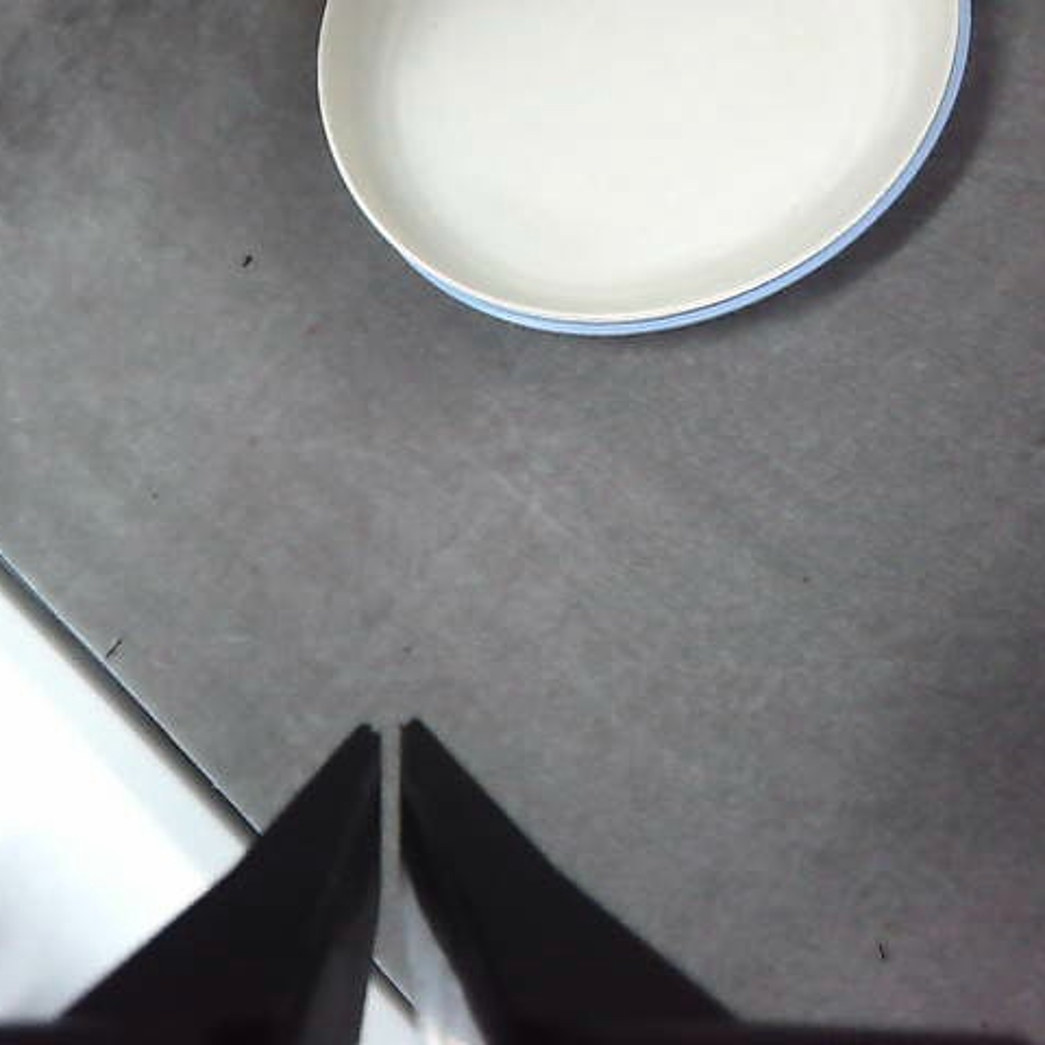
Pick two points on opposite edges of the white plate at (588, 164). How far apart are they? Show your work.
Physical span: about 18.2 cm
Edge pixels: (340, 166), (917, 166)
Span in pixels = 917 - 340 = 577 px
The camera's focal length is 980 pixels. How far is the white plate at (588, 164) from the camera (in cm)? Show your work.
Depth = focal length * physical span / span in pixels = 980 * 18.2 / 577 = 30.9 cm
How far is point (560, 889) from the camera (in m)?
0.082
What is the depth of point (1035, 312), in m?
0.293
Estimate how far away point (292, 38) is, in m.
0.403
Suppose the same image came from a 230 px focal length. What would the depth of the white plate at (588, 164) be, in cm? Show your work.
Depth = focal length * physical span / span in pixels = 230 * 18.2 / 577 = 7.3 cm
